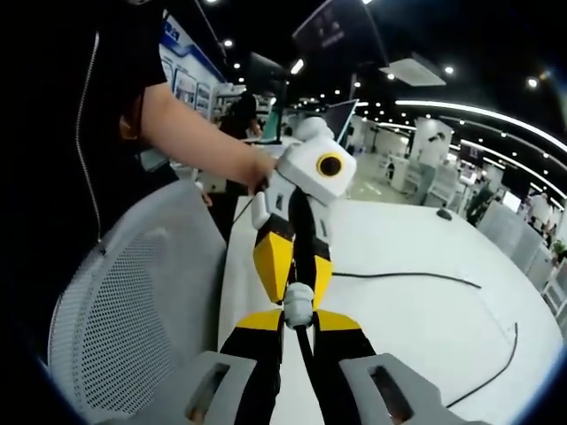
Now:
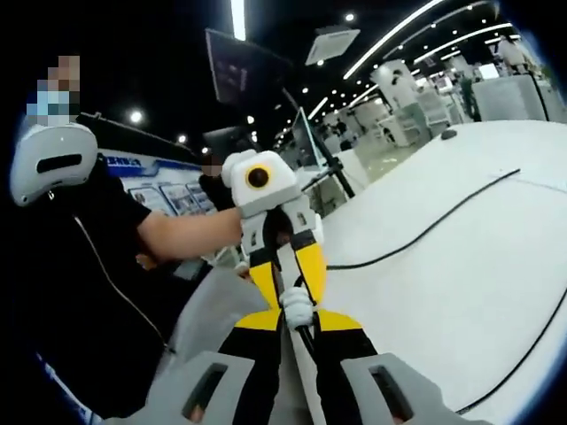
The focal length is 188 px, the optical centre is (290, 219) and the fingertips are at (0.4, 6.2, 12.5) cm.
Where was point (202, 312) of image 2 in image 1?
[149, 218]
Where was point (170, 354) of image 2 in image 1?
[99, 253]
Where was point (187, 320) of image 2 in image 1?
[131, 222]
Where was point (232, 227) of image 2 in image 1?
[238, 163]
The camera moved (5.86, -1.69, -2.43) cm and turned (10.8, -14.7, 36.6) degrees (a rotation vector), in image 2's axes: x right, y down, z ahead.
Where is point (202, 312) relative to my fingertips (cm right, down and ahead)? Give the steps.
In image 1: (149, 218)
Lens distortion: significant, but it mostly cancels in the depth
With the camera's turn undone = (149, 218) rotated by (-10.8, 14.7, -36.6) degrees = (240, 314)
Parallax in x = 240 - 202 = 38 px
Pixels from centre = 240 - 290 = -50 px
Depth = (focal length · move right - pixels from centre · move ahead) / parallax = (188 · 5.86 - (-50) · (-2.43)) / 38 = (1101.68 - 121.5) / 38 = 980.18 / 38 = 25.8 cm
Right of the camera ≈ -14.6 cm
Down from the camera ≈ 15.3 cm
Offset = (right, down, depth) - fingertips = (-14.6, 15.3, 25.8) - (0.4, 6.2, 12.5) = (-15.0, 9.1, 13.3) cm
Would the fingertips close on that exact spot? no
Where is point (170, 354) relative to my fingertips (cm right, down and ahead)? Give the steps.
In image 1: (99, 253)
Lens distortion: too large to triangulate
Depth by eye ≈ 16.6 cm
Right of the camera ≈ -16.4 cm
Down from the camera ≈ 18.4 cm
Offset = (right, down, depth) - fingertips = (-16.4, 18.4, 16.6) - (0.4, 6.2, 12.5) = (-16.8, 12.2, 4.1) cm
Would the fingertips close on that exact spot? no
